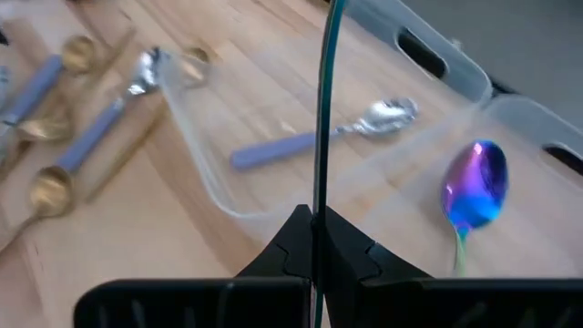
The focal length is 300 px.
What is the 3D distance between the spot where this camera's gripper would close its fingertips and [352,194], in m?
0.134

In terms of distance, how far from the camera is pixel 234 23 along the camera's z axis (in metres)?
0.347

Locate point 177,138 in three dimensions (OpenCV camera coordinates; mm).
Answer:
(-102, -25, 266)

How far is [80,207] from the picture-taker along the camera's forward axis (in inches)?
9.17

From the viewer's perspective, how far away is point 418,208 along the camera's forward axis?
0.232 m

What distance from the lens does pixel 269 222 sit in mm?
226

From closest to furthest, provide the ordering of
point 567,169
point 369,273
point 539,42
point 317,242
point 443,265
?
point 369,273 → point 317,242 → point 443,265 → point 567,169 → point 539,42

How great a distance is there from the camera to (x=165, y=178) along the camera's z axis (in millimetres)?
246

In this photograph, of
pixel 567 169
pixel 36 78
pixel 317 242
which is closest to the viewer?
pixel 317 242

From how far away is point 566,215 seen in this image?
22.9cm

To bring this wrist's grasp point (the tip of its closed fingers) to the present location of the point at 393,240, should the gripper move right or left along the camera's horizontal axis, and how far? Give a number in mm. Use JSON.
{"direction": "right", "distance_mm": 66}

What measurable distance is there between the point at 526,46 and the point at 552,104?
86mm

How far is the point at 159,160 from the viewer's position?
25.4 cm

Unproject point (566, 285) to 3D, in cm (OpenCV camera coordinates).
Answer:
(3.3, 1.4, 3.5)

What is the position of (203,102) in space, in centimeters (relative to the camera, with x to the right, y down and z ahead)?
(-8.4, -6.1, 28.7)

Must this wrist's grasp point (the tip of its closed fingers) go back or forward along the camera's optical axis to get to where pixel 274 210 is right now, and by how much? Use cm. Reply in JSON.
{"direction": "forward", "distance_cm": 12.2}

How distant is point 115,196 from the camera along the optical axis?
0.237 m

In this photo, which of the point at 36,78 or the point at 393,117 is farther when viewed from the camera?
the point at 36,78

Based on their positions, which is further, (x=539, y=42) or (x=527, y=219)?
(x=539, y=42)

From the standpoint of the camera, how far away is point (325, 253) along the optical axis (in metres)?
0.088

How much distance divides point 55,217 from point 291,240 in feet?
0.789

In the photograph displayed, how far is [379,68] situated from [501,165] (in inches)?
6.12

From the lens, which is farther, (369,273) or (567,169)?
(567,169)

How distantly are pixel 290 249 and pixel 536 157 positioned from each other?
0.285m

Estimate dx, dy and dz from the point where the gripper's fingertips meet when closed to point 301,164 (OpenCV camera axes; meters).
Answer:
(-0.001, -0.020, 0.142)

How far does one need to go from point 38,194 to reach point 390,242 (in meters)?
0.269

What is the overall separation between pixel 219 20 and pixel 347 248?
0.351 metres
